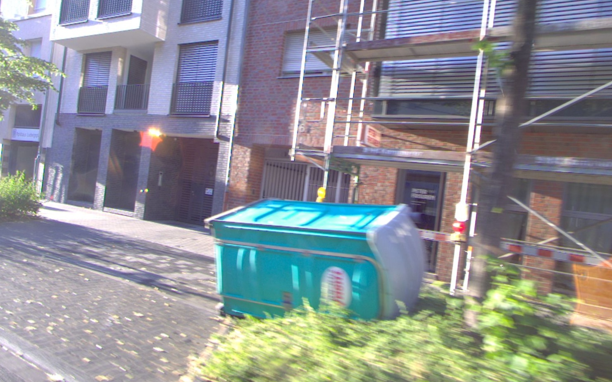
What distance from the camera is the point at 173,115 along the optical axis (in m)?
13.3

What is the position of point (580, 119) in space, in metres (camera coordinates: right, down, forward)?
(4.57, -1.14, 6.73)

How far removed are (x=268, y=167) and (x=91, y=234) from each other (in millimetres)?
5002

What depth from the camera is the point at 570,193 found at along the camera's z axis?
9.34 metres

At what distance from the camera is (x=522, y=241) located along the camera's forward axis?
731 cm

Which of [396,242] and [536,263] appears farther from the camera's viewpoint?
[536,263]

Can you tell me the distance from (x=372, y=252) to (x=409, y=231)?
652 millimetres

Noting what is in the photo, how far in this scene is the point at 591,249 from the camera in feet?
25.6

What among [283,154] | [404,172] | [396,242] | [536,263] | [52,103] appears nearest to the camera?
[396,242]

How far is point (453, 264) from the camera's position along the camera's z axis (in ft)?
28.0

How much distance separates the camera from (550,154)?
779cm

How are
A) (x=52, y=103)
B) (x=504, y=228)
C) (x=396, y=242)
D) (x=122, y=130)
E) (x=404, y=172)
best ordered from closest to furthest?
(x=504, y=228) < (x=396, y=242) < (x=404, y=172) < (x=122, y=130) < (x=52, y=103)

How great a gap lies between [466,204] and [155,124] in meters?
10.00

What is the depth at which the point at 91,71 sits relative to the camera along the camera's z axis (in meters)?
15.6

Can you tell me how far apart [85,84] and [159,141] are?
4729 millimetres

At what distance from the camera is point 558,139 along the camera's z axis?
25.4 feet

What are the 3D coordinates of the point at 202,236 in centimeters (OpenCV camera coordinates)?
(-294, 123, 1159)

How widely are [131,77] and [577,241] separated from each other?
14.8 metres

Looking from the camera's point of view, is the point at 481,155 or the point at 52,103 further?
the point at 52,103

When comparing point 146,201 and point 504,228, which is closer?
point 504,228

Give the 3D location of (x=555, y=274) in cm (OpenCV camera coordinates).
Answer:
(479, 155, 772)

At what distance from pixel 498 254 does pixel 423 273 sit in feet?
3.89

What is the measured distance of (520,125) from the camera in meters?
3.21
